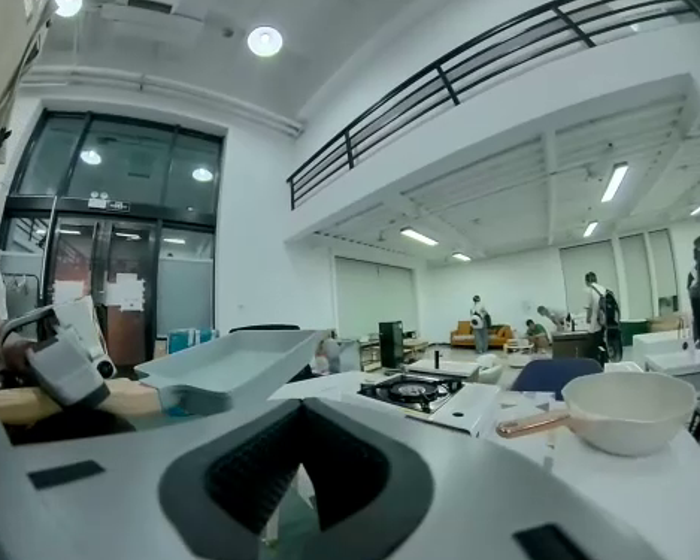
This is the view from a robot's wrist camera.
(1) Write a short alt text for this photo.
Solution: Gripper's view of a gas stove and a pan on a white table in a large, high-ceilinged room.
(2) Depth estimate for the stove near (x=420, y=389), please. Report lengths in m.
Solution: 0.52
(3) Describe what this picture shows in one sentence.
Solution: A wide-angle view from a gripper shows a white table with a portable gas stove, a pale pan and a grey tray, in a tall white room with a railed upper level and several people in the background.
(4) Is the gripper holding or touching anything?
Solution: No, nothing appears to be held between the dark gripper fingers.
